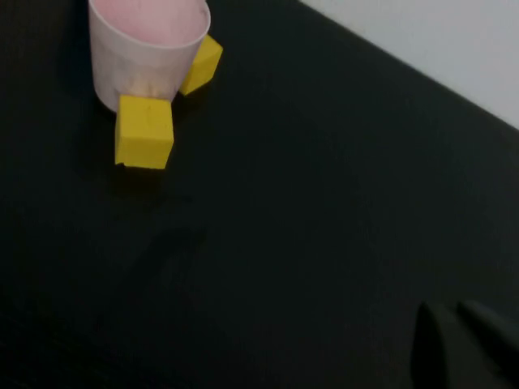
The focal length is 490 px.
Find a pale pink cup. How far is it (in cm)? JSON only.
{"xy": [132, 66], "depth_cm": 32.2}
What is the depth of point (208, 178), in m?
0.373
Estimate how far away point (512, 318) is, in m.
0.412
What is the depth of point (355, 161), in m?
0.441
